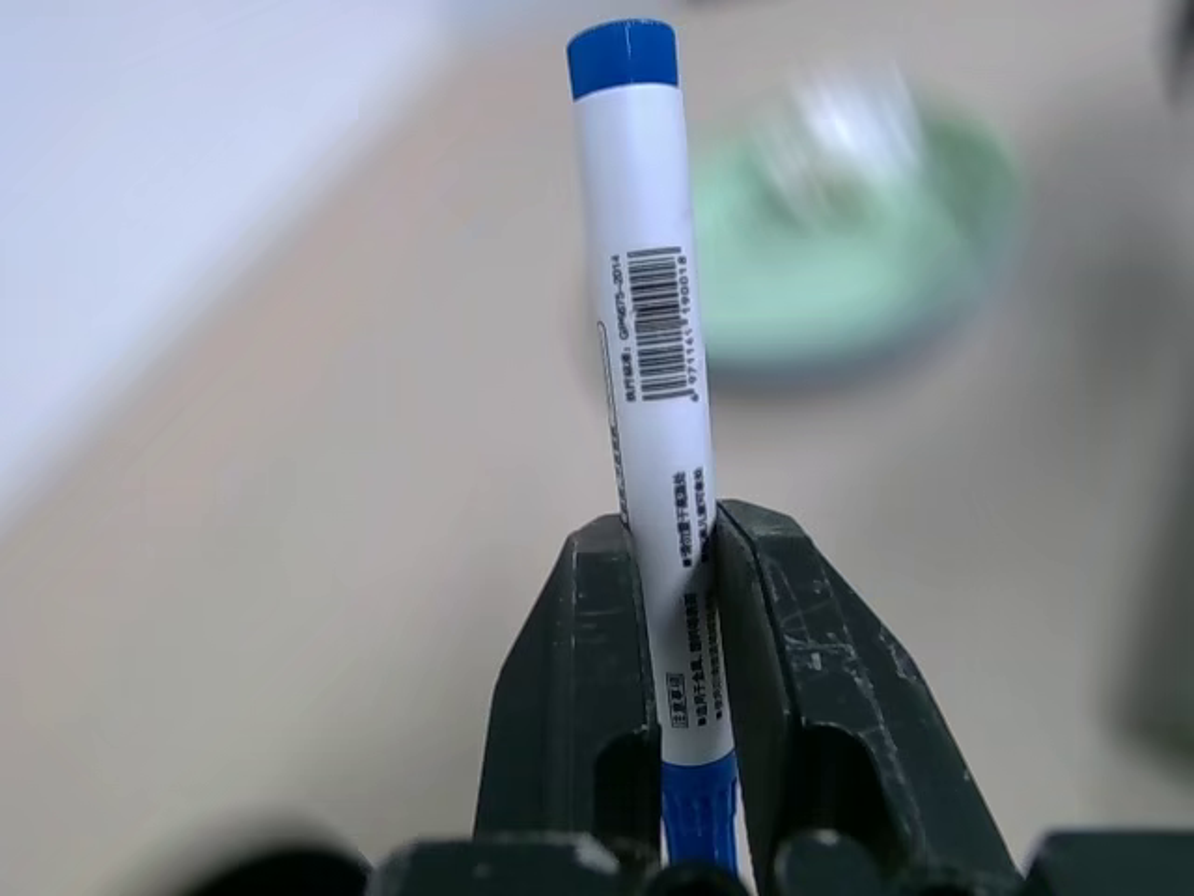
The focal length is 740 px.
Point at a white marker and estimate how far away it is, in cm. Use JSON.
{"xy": [624, 66], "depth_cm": 8.4}
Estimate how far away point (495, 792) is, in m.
0.060
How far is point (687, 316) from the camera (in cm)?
9.0
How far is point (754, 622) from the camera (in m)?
0.074
